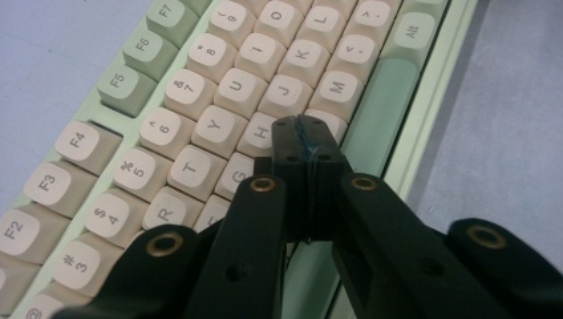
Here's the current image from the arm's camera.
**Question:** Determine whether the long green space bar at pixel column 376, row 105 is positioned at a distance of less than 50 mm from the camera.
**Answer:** No

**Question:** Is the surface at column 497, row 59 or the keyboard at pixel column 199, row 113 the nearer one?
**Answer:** keyboard at pixel column 199, row 113

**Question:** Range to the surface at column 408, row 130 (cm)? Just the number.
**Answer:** 11.1

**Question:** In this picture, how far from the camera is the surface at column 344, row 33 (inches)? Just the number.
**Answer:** 4.8

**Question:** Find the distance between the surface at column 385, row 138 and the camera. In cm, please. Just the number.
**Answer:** 10.5

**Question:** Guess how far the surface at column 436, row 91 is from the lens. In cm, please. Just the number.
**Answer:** 11.6

